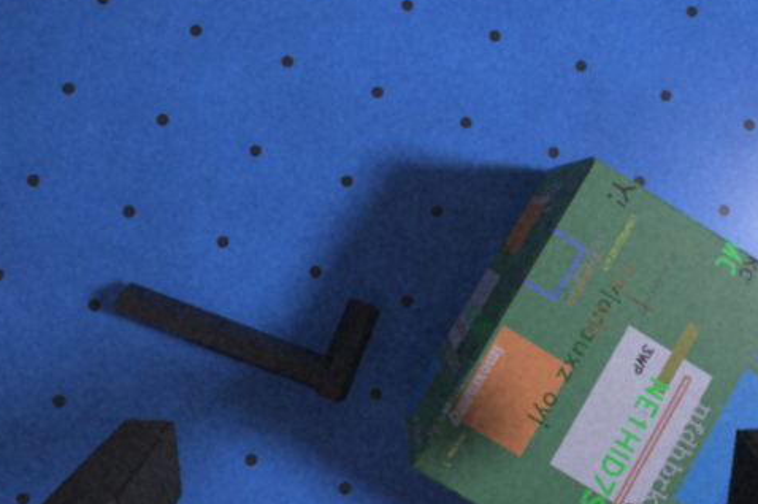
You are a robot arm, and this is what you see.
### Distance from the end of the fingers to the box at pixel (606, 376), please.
46 mm

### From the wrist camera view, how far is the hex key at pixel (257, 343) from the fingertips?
78 mm

